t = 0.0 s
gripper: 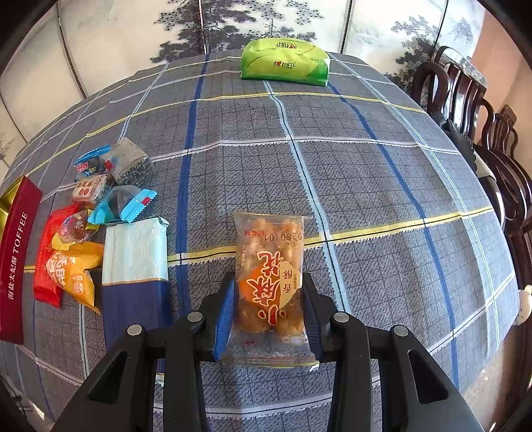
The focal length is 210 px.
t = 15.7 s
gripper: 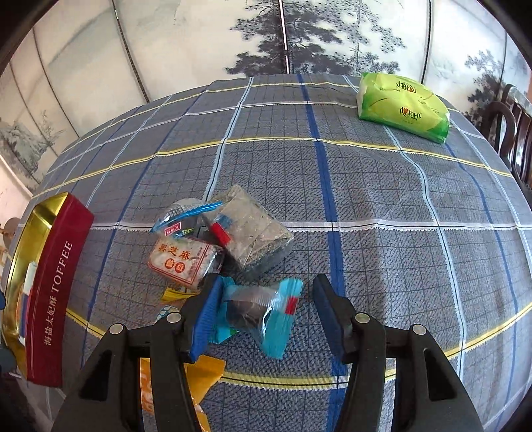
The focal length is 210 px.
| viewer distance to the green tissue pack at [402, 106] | 7.1 in |
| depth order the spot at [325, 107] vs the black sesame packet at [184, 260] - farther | the spot at [325, 107] |
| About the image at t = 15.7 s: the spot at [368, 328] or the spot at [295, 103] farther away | the spot at [295, 103] |
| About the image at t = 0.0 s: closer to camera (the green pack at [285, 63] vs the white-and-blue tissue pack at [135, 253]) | the white-and-blue tissue pack |
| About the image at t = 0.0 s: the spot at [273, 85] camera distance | 9.9 in |
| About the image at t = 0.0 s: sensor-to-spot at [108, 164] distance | 5.6 in |
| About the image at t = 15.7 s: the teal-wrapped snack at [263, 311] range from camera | 3.9 in |
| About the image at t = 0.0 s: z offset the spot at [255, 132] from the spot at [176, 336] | 5.2 in |
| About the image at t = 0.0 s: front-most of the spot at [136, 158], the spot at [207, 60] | the spot at [136, 158] |
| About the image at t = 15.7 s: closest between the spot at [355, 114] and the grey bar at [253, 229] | the grey bar at [253, 229] |
